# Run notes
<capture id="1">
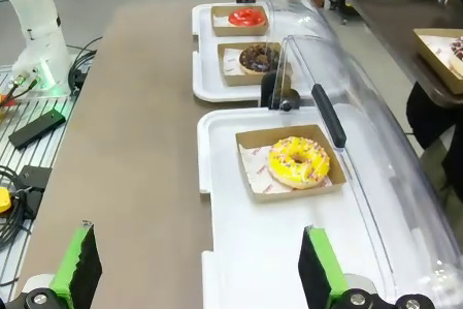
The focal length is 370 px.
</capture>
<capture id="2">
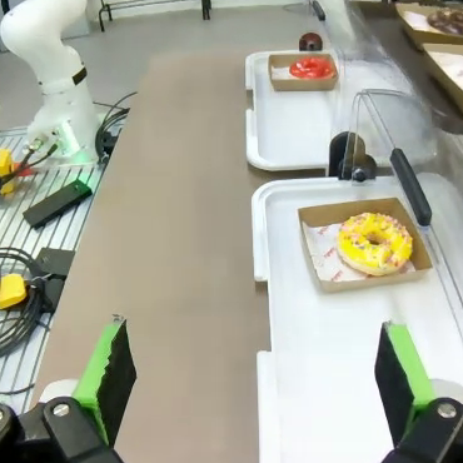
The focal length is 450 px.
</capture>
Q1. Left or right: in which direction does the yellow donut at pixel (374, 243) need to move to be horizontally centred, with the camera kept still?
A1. left

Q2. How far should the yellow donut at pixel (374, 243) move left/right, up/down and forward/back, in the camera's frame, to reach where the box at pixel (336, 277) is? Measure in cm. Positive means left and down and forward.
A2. [+5.2, +3.9, -1.3]

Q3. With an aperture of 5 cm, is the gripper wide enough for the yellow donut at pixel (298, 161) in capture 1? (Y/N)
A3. N

